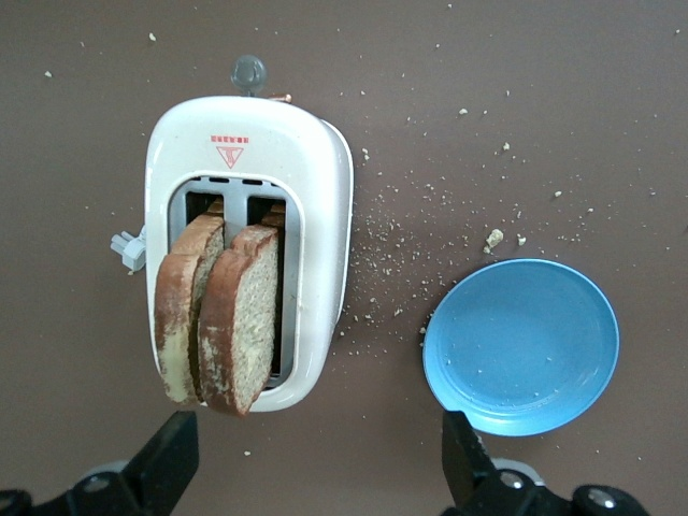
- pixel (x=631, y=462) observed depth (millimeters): 477
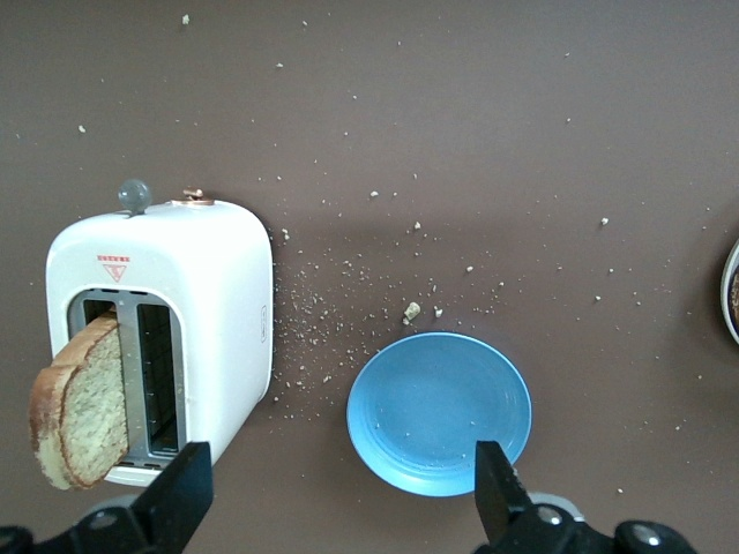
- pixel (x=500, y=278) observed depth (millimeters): 465
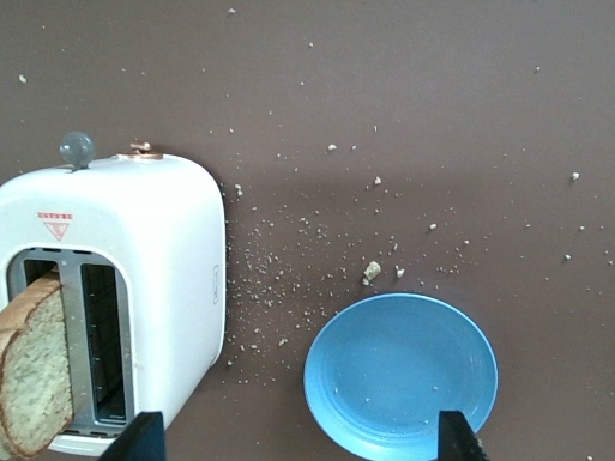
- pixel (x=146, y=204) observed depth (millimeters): 327
